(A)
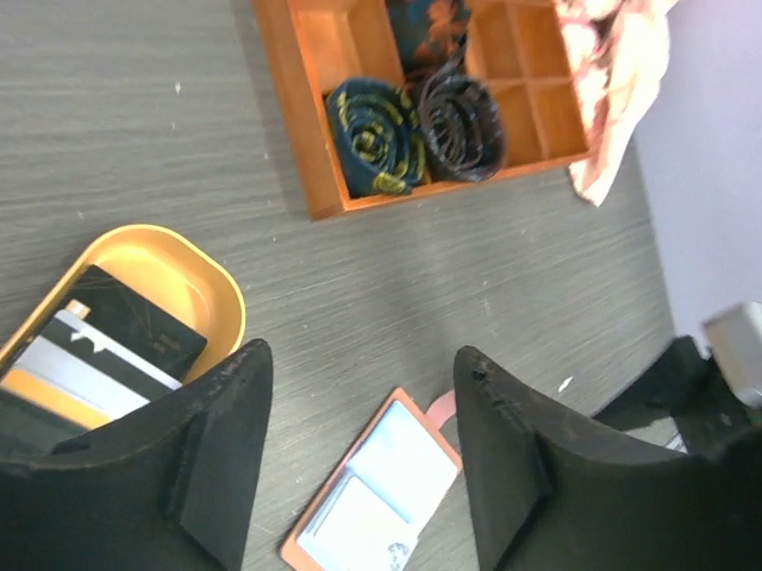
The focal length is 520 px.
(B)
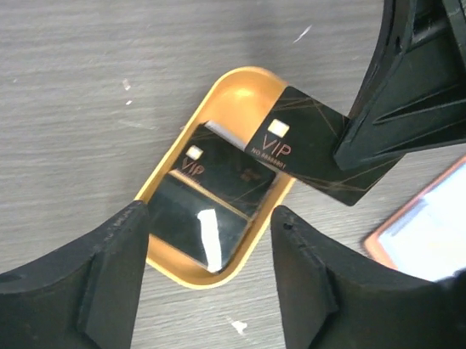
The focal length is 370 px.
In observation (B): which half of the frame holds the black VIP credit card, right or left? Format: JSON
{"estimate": "right"}
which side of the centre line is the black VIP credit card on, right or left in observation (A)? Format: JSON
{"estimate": "left"}
